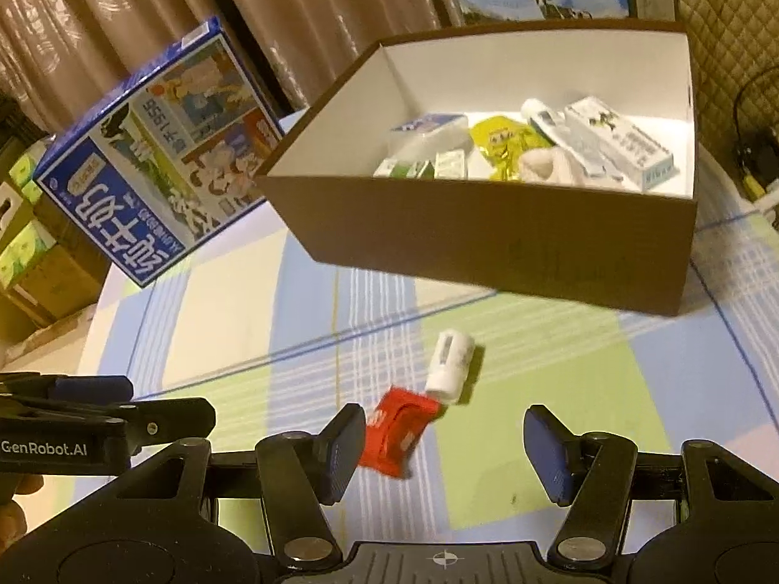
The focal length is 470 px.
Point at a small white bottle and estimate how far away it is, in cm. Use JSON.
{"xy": [452, 363], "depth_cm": 31.7}
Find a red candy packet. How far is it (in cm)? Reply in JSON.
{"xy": [396, 431], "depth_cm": 30.5}
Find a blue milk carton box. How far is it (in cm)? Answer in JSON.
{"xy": [158, 152], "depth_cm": 42.9}
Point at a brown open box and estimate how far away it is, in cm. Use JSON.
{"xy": [496, 240], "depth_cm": 31.3}
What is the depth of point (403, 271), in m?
0.402
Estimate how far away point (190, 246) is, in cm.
52.9
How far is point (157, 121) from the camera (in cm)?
40.5
